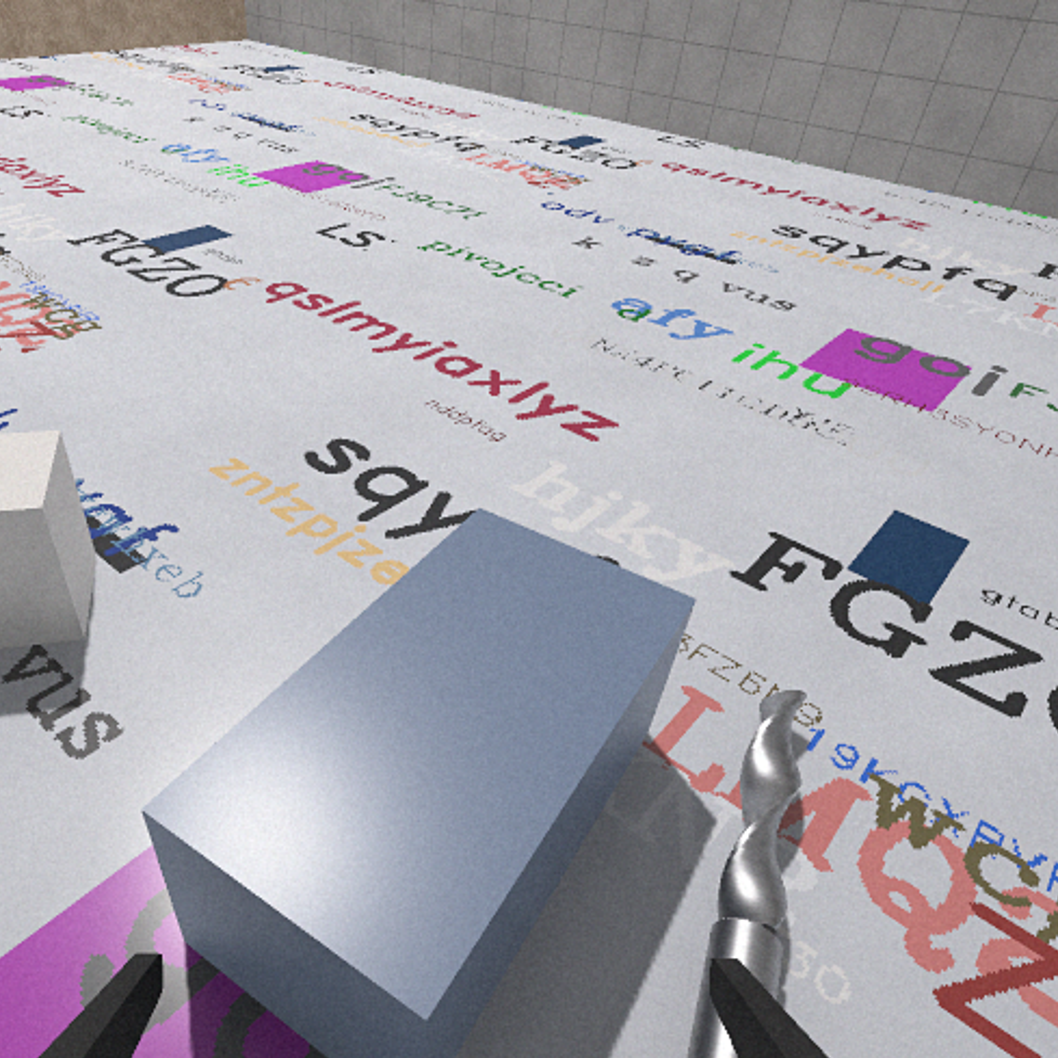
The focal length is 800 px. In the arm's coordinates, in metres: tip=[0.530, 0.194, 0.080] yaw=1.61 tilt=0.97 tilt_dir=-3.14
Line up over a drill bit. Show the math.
Drill bit: at (745, 933)
Going straight down, the gripper lands at: (427, 1031)
Gap right in the picture ≈ 0.055 m
Gap up in the picture ≈ 0.014 m
Picture right, in the arm's axes = (cos(yaw), sin(yaw)) = (cos(1.61), sin(1.61)) = (-0.039, 0.999)
Picture up, in the arm's axes = (-sin(yaw), cos(yaw)) = (-0.999, -0.039)
Move = gap right × picture right + gap up × picture up = 0.055 × (-0.039, 0.999) + 0.014 × (-0.999, -0.039) = (-0.016, 0.054) m
Goal = tip + move = (0.530, 0.194) + (-0.016, 0.054) = (0.514, 0.248) m
Distance to move = √((-0.016)² + 0.054²) = 0.056 m
Lined up already (within 0.02 m)? 0.056 ≥ 0.02, so no
